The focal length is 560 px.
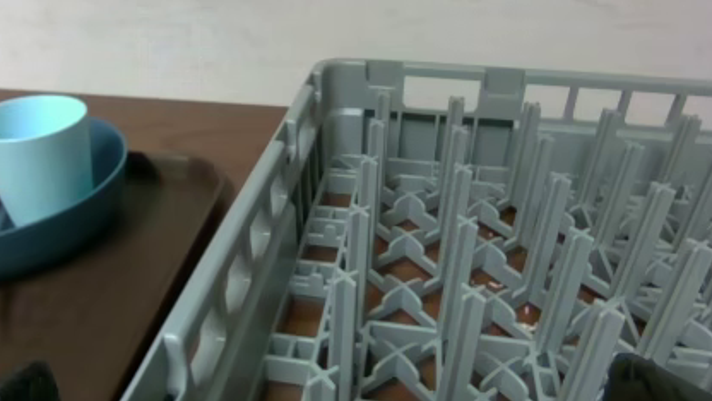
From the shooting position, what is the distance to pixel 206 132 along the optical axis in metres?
0.558

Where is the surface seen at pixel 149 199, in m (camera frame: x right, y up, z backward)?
(-0.168, 0.001, -0.442)

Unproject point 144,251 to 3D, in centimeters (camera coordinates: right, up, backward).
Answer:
(-15.0, -3.6, -38.4)

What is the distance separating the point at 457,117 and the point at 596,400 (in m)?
0.243

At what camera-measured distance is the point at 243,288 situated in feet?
0.856

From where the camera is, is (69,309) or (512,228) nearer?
(69,309)

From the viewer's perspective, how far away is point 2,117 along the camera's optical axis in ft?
1.230

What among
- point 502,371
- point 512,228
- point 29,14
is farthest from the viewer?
point 29,14

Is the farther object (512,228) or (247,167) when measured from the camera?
(247,167)

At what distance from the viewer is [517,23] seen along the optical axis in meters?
0.558

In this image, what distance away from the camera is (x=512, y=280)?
36.1cm

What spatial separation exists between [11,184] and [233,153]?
20.4cm

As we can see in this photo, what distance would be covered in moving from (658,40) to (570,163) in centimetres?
18.9

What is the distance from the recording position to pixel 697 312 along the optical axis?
34.1 centimetres

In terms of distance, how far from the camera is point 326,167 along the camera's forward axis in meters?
0.463

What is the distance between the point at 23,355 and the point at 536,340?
28.6cm

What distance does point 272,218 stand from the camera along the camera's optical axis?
0.310m

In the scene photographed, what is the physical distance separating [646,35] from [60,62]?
62.6 centimetres

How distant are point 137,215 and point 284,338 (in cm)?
18.8

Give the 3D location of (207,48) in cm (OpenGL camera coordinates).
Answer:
(-16.2, 16.6, -59.7)

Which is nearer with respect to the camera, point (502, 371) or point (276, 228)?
point (502, 371)

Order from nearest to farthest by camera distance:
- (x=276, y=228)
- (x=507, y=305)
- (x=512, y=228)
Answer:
(x=276, y=228), (x=507, y=305), (x=512, y=228)

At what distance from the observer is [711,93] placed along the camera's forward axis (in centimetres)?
43.5
